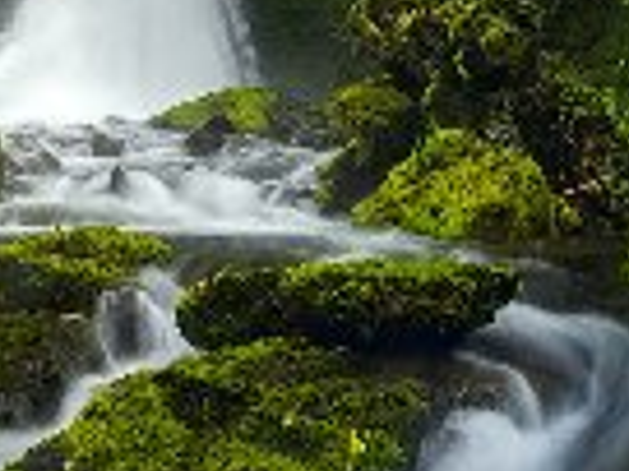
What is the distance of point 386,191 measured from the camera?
13.6 meters

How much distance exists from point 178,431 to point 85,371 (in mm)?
1686

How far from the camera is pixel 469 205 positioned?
12.6 meters

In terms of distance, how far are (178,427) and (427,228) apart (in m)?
5.64

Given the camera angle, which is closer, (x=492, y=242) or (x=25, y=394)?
(x=25, y=394)

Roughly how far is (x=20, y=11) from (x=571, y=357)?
1610 cm

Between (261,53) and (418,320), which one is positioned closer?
(418,320)

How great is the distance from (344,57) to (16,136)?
4259 mm

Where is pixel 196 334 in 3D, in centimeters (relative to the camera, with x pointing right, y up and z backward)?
(-57, -48, -891)

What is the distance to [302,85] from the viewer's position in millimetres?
22016

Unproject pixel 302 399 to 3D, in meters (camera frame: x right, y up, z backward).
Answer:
(-0.06, -0.67, -7.70)

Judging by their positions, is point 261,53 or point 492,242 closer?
point 492,242

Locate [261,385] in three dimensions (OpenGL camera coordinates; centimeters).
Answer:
(-23, -62, -778)

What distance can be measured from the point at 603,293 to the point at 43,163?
7.26 m

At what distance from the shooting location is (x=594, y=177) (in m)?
12.7

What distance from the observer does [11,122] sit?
20.9 m

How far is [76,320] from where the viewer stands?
9326 millimetres

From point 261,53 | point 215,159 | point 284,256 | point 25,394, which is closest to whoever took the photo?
point 25,394

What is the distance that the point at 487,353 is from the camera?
901 centimetres

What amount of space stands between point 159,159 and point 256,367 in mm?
9060

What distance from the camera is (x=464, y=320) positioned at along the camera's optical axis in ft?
29.3

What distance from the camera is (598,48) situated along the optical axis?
1312 centimetres

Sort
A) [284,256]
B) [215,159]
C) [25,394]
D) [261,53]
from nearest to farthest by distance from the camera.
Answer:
1. [25,394]
2. [284,256]
3. [215,159]
4. [261,53]
